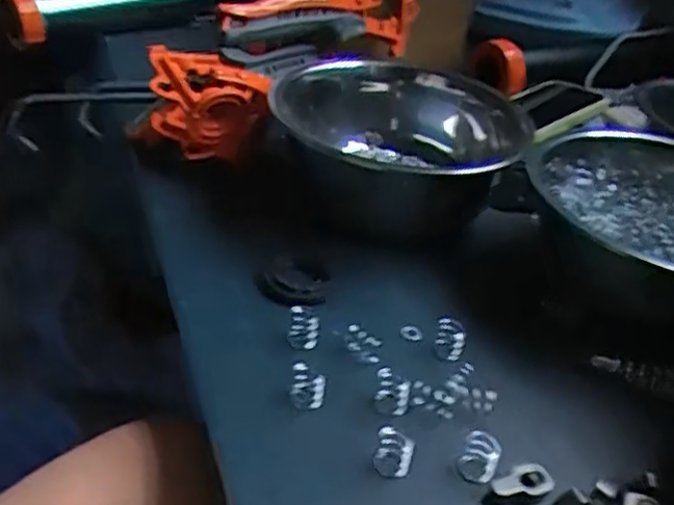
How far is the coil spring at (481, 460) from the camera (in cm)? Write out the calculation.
Endpoints: (487, 432), (469, 482)
Actual span ~ 2.6 cm
Span in pixels = sqrt((487 - 469)**2 + (482 - 432)**2) = 53 px
Focal length ~ 730 px
Depth = focal length * actual span / span in pixels = 730 * 2.6 / 53 = 35.8 cm
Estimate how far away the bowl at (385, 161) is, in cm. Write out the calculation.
Endpoints: (268, 97), (528, 147)
Actual span ~ 19.7 cm
Span in pixels = sqrt((528 - 268)**2 + (147 - 97)**2) = 265 px
Depth = focal length * actual span / span in pixels = 730 * 19.7 / 265 = 54.3 cm
